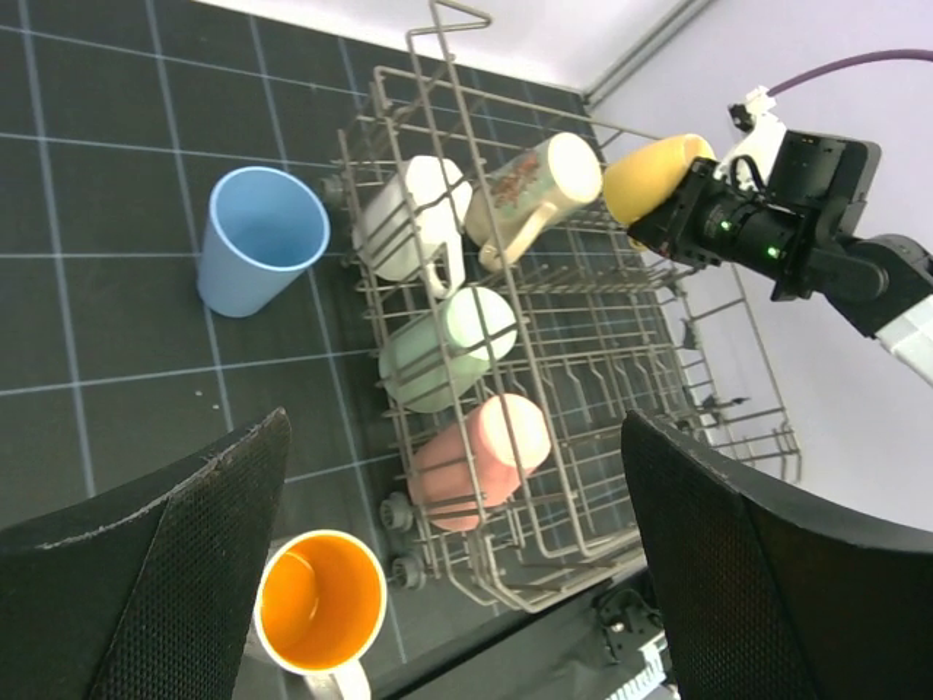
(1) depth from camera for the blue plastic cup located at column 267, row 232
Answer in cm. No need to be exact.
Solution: 49 centimetres
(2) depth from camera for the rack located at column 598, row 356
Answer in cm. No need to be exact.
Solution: 77 centimetres
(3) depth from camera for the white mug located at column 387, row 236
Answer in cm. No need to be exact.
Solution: 50 centimetres
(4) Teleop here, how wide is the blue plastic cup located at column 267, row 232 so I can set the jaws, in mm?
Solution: 83 millimetres
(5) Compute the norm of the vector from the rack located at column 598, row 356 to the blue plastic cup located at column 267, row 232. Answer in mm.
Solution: 462 millimetres
